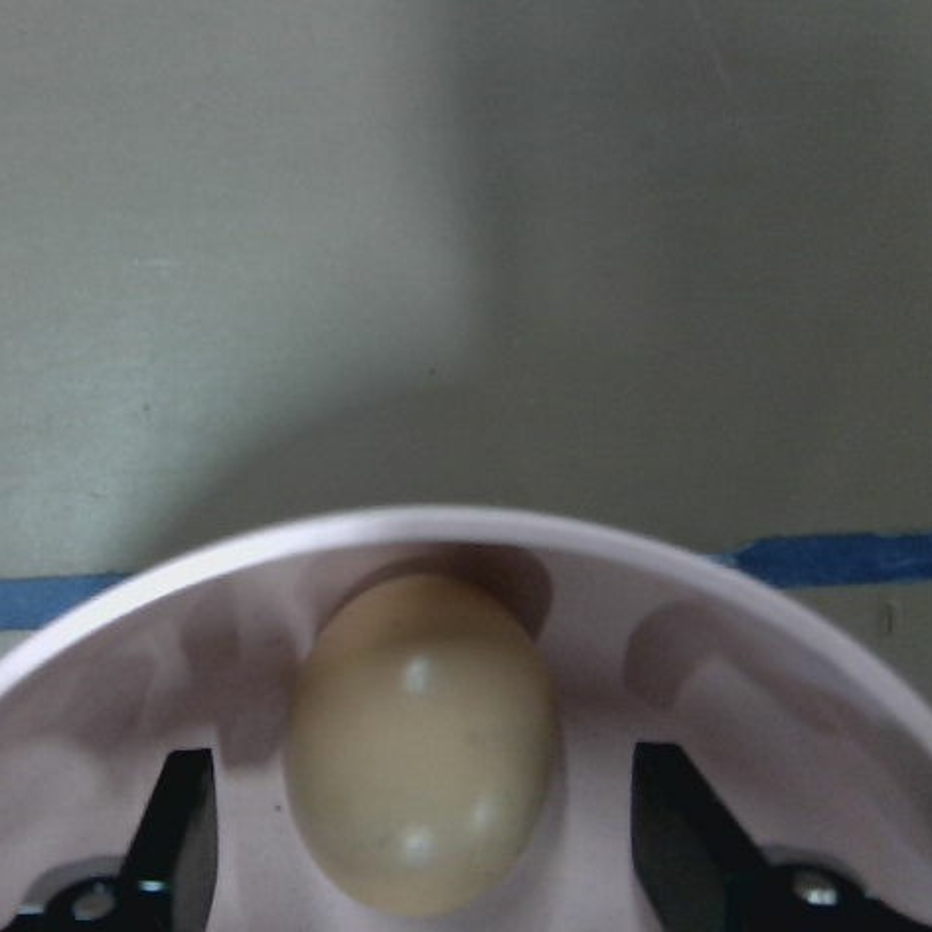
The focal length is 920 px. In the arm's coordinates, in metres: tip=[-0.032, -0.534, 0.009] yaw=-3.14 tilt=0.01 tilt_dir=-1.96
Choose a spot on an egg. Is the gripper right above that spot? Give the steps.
Egg: at (419, 749)
Going straight down, the gripper lands at: (419, 790)
Error right in the image ≈ -0.001 m
Error up in the image ≈ 0.017 m
Image right, in the arm's axes = (cos(yaw), sin(yaw)) = (cos(-3.14), sin(-3.14)) = (-1.000, -0.002)
Image up, in the arm's axes = (-sin(yaw), cos(yaw)) = (0.002, -1.000)
Move = error right × image right + error up × image up = -0.001 × (-1.000, -0.002) + 0.017 × (0.002, -1.000) = (0.001, -0.017) m
Goal = tip + move = (-0.032, -0.534) + (0.001, -0.017) = (-0.031, -0.551) m
Length of the move = √(0.001² + (-0.017)²) = 0.017 m
Lined up (within 0.02 m)? 0.017 < 0.02, so yes
